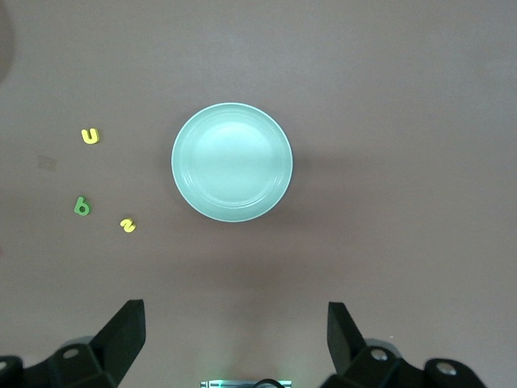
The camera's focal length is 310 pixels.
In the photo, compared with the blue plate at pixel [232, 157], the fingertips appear lower.
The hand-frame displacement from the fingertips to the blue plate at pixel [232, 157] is 3 cm to the left, 8 cm up and 38 cm forward.
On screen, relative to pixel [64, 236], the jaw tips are lower.
